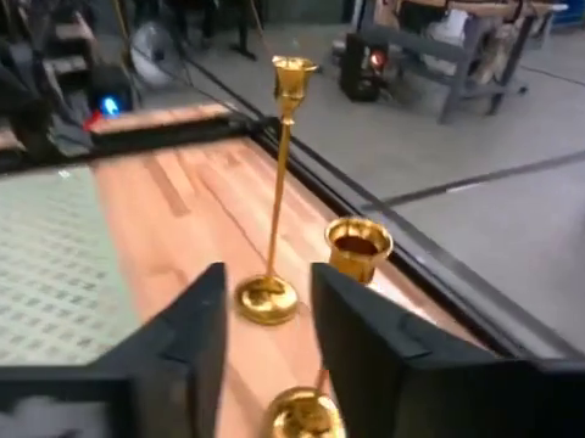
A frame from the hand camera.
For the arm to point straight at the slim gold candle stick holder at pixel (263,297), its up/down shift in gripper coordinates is 162mm down.
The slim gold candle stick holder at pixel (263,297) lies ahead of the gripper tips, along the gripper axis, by 256mm.
